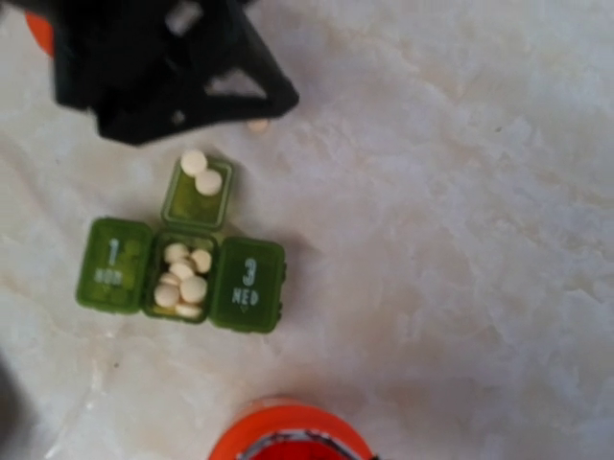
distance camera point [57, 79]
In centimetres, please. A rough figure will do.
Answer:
17 centimetres, roughly.
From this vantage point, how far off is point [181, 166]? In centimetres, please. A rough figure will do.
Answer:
Its depth is about 23 centimetres.
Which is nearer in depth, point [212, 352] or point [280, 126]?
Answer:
Point [212, 352], it seems.
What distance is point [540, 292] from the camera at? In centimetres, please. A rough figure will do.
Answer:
The camera is 25 centimetres from point [540, 292].
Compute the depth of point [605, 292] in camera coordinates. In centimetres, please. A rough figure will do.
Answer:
That's 25 centimetres.
